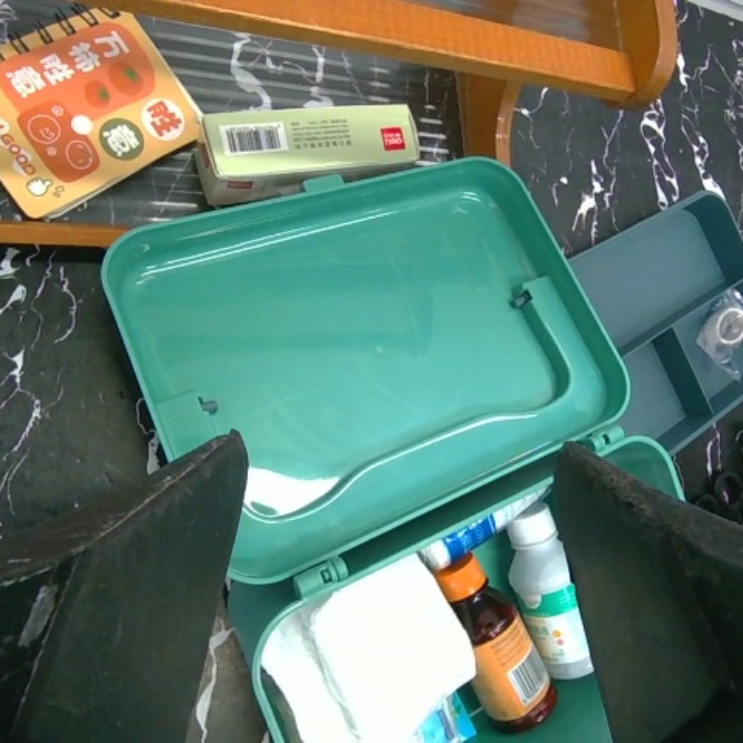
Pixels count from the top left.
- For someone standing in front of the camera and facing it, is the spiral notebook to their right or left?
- right
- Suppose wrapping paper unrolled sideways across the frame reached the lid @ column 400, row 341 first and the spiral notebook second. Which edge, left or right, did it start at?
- right
